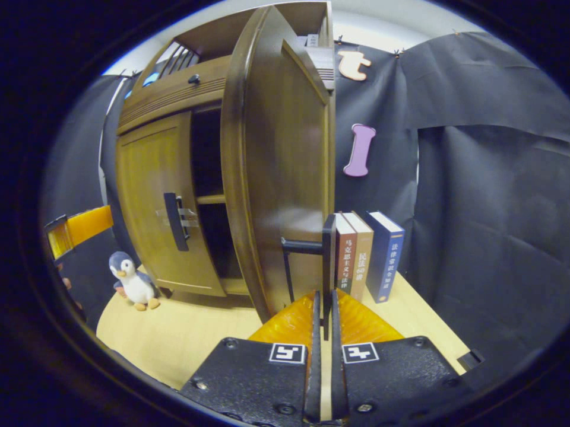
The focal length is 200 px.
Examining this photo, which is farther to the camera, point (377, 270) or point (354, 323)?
point (377, 270)

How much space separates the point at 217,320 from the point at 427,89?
144.1 cm

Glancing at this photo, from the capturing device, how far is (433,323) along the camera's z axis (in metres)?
0.320

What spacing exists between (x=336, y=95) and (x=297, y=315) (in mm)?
1124

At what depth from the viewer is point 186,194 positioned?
1.162 feet

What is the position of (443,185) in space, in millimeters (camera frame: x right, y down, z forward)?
(737, -160, 661)

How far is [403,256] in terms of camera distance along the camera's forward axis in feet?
3.386

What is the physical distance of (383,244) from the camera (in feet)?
1.438

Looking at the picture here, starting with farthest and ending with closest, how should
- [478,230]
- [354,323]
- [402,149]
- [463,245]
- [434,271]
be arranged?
[402,149]
[434,271]
[463,245]
[478,230]
[354,323]

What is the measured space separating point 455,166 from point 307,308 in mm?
844

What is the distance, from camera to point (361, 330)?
7.2 centimetres

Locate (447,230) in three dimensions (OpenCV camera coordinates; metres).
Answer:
(0.714, 0.087, 0.611)

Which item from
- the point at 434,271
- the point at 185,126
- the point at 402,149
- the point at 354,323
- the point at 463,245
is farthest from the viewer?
the point at 402,149

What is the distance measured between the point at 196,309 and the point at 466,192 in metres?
1.110

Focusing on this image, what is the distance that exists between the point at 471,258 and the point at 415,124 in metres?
0.850

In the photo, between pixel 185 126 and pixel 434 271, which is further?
pixel 434 271

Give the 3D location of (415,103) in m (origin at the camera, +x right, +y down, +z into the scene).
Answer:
(0.687, -0.733, 0.713)

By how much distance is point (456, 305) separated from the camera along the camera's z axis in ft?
1.595

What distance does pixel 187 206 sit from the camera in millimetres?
362

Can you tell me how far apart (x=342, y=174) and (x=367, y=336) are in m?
1.019

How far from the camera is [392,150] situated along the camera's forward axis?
0.933 m

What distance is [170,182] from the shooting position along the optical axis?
34.9cm
